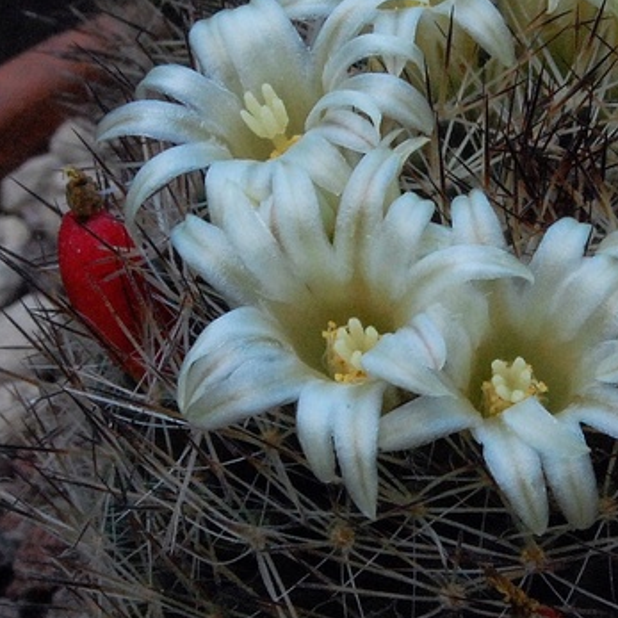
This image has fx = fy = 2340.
Q1. Tell which is farther away: the cream flower petal near 342,437 or the red fruit near 102,273.
[a] the red fruit
[b] the cream flower petal
A1. a

Q2. From this vantage point, how far off is the cluster of flowers near 563,291?
[a] 8.9 cm
[b] 14.1 cm
A2. b

Q3. the white cactus flower near 326,307, width
[a] 3.4 cm
[b] 5.9 cm
[c] 1.9 cm
A3. c

Q4. Give me a length estimate for the red fruit near 102,273.
A4. 1.5 cm

Q5. how far the white cactus flower near 326,307 from the cluster of flowers near 563,291
A5. 1.6 cm

